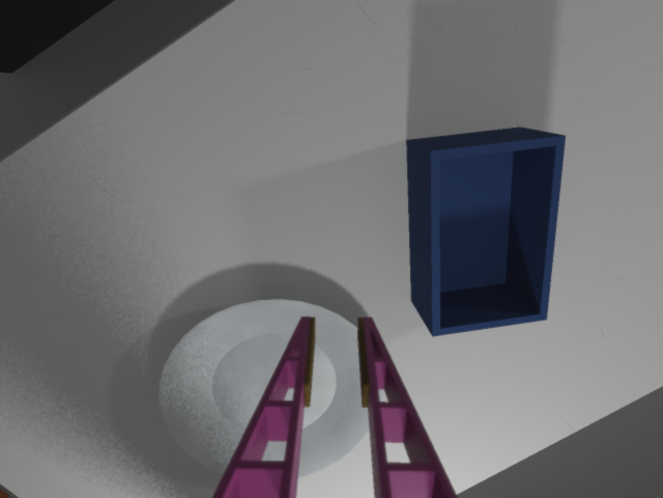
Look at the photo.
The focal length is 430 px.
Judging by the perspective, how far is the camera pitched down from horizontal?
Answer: 68 degrees.
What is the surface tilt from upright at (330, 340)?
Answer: 68 degrees.
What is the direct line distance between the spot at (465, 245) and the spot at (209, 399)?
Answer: 0.306 m.
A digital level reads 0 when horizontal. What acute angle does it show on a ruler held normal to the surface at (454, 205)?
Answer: 90 degrees.
